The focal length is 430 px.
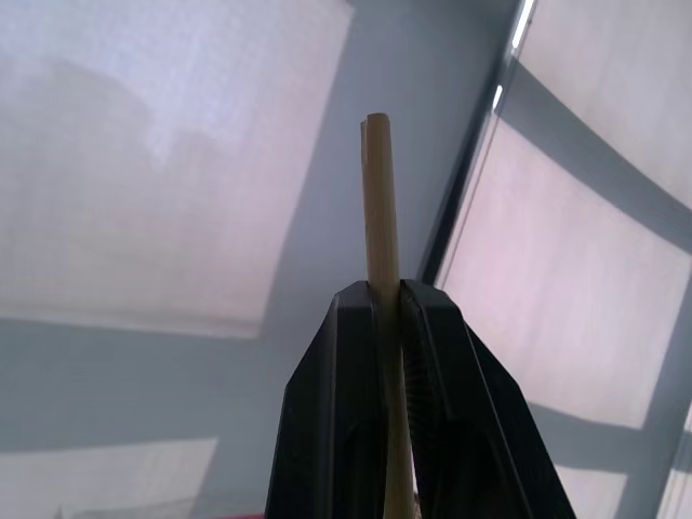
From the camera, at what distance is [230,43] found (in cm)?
40.8

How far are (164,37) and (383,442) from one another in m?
0.431

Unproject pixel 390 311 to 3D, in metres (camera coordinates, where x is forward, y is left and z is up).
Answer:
(0.093, -0.010, -0.011)

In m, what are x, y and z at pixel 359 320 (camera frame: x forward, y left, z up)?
(0.077, -0.002, -0.011)

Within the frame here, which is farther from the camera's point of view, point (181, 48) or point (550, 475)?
point (181, 48)

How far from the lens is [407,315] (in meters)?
0.086

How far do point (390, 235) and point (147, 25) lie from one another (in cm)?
39.1

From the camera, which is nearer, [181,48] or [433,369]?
[433,369]

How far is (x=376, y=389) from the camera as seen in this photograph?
64 mm

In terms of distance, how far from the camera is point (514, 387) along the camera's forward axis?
0.220 ft

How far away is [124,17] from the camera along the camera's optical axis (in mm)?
365

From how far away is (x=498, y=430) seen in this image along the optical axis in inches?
2.33

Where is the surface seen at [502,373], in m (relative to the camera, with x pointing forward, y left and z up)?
(0.069, -0.025, -0.018)

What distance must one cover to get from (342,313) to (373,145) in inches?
1.81

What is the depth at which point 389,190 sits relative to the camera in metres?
0.103

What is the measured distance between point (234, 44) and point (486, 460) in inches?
17.46

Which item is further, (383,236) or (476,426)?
(383,236)

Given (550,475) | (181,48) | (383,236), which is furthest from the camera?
(181,48)

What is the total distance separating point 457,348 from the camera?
2.72 inches

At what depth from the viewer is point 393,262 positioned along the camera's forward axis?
0.098 meters

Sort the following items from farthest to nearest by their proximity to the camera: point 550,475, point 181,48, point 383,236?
point 181,48
point 383,236
point 550,475

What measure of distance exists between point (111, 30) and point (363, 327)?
41.3cm
